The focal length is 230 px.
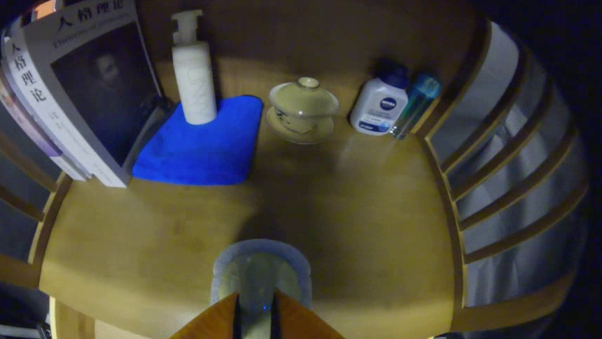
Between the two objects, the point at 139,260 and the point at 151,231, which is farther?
the point at 151,231

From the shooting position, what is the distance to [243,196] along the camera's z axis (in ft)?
0.761

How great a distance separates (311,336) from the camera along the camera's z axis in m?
0.071

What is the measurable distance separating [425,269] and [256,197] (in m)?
0.226

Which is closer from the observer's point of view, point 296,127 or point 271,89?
point 296,127

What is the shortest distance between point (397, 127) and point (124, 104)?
0.373 metres

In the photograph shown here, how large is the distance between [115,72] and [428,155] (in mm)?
434

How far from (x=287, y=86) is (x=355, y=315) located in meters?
0.302

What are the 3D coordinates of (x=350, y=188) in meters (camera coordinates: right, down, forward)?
(0.060, 0.024, 0.266)

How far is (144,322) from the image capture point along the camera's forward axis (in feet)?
0.398

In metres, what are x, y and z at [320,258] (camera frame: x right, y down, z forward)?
(0.021, 0.097, 0.204)

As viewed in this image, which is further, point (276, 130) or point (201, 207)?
point (276, 130)

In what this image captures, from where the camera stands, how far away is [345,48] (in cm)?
23.7

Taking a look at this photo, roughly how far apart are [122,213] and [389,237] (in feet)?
1.003

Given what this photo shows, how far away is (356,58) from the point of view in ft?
0.817

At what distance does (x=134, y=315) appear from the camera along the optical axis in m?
0.122

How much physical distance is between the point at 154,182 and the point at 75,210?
12.8 centimetres

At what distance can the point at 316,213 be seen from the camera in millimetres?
235

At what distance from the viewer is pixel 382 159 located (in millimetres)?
311

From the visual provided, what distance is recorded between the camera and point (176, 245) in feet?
0.598

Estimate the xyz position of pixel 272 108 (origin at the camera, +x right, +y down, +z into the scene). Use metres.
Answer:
(-0.035, -0.096, 0.296)
